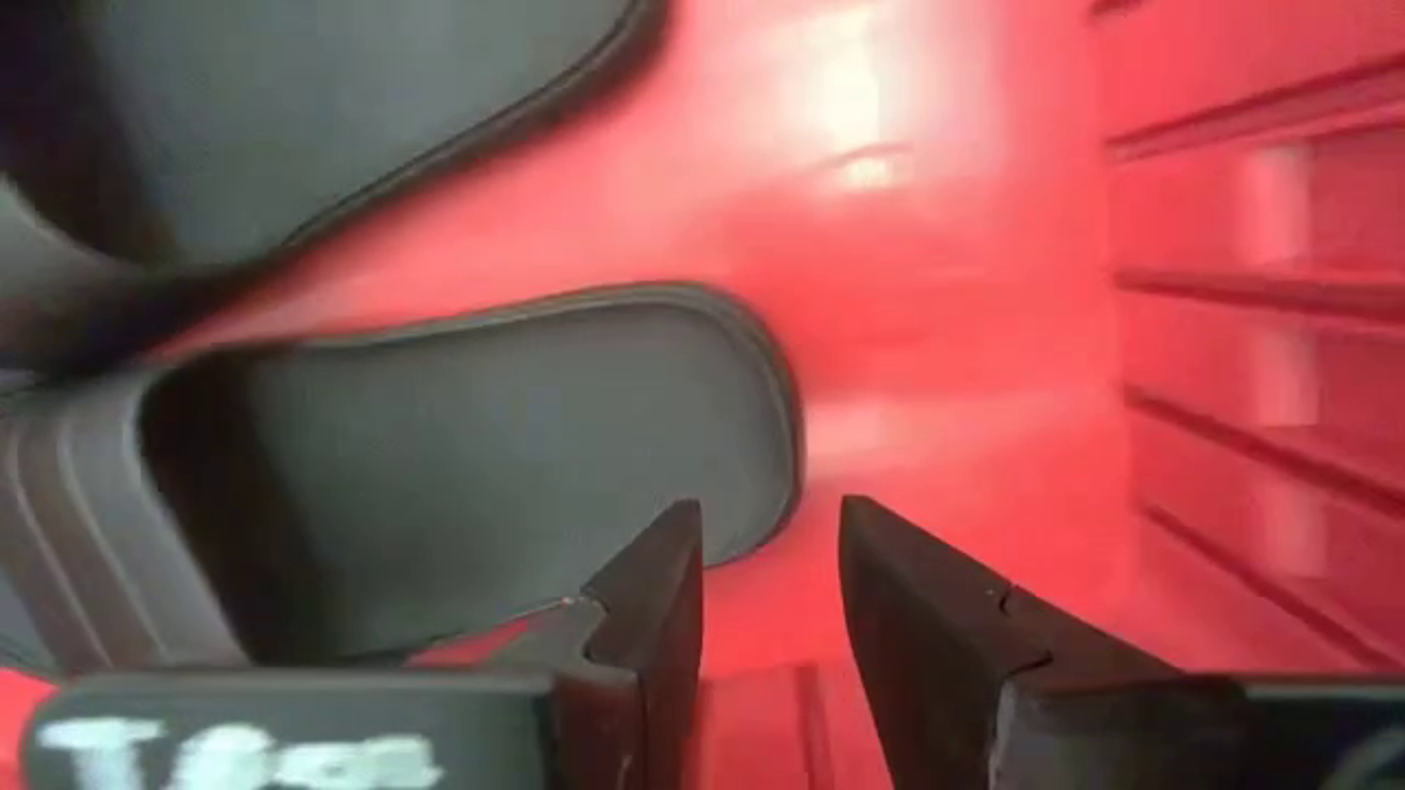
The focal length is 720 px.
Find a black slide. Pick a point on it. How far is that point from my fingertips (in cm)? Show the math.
Where the fingertips would meet: pixel (774, 522), depth ≈ 10.9 cm
Black slide: pixel (319, 501), depth ≈ 19.5 cm
Ahead = object depth − fingertip depth = 19.5 − 10.9 = 8.6 cm
Right of the fingertips ≈ -11.6 cm
Down from the fingertips ≈ 0.9 cm
Total distance = √(ahead² + right² + down²) = √(8.6² + (-11.6)² + 0.9²) = 14.5 cm
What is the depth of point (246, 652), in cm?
17.1
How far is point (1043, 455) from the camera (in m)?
0.201
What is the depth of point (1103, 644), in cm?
6.3
